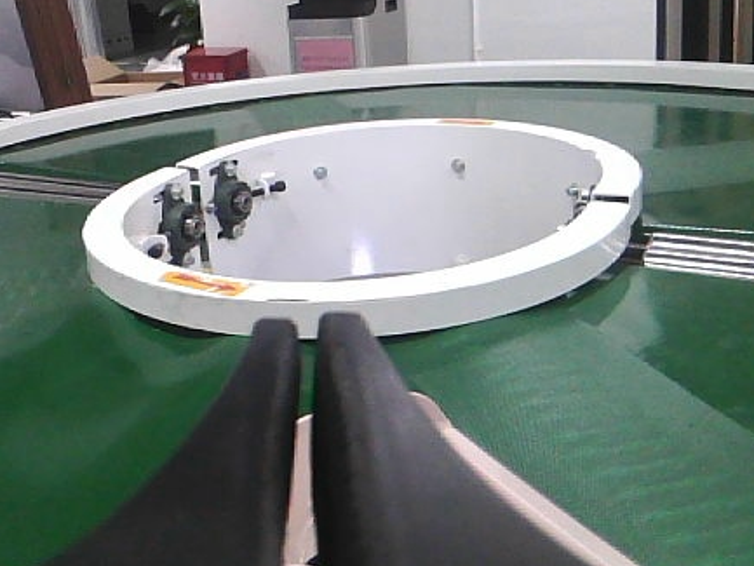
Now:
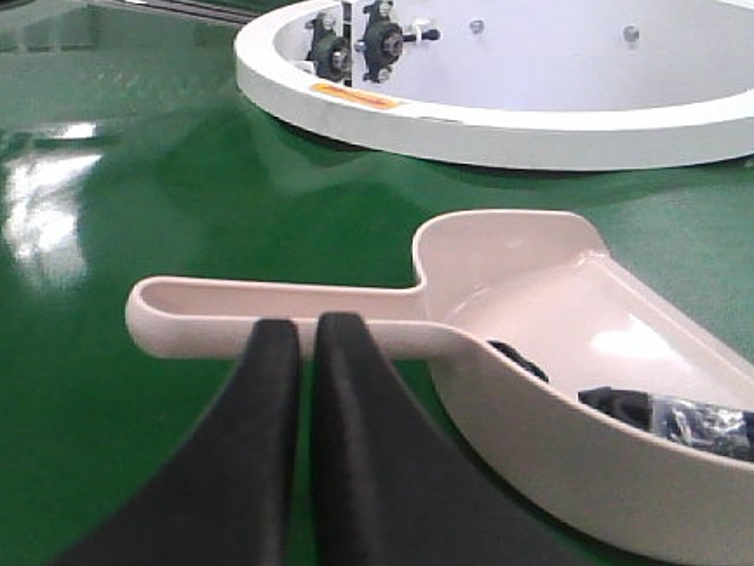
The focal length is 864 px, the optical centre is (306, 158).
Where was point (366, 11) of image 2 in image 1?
[213, 173]
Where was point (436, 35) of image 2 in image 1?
[282, 186]
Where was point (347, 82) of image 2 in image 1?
[202, 248]
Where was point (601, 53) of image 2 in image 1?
[435, 185]
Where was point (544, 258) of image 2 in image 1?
hidden
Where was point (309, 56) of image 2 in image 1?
[160, 228]
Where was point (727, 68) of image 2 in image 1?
[544, 193]
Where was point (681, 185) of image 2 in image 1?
[510, 334]
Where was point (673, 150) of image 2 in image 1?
[499, 300]
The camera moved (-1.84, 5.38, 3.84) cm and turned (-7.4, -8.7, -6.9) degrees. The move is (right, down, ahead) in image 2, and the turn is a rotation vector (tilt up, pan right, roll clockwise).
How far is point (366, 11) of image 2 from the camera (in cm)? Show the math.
Match in image 1: (213, 173)
Lens distortion: small
Without the rotation = (213, 173) rotated by (7.4, 8.7, 6.9) degrees = (350, 58)
Disparity in y = 58 - 11 = 47 px
Pixels from centre = 58 - 158 = -100 px
Depth = (focal length · move down - pixels from centre · move ahead) / disparity = (864 · 5.38 - (-100) · 3.84) / 47 = (4648.32 - (-384)) / 47 = 5032.32 / 47 = 107.1 cm
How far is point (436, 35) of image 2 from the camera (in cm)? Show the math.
Match in image 1: (282, 186)
Lens distortion: small
Without the rotation = (282, 186) rotated by (7.4, 8.7, 6.9) degrees = (417, 79)
Disparity in y = 79 - 35 = 44 px
Pixels from centre = 79 - 158 = -79 px
Depth = (focal length · move down - pixels from centre · move ahead) / disparity = (864 · 5.38 - (-79) · 3.84) / 44 = (4648.32 - (-303.36)) / 44 = 4951.68 / 44 = 112.5 cm
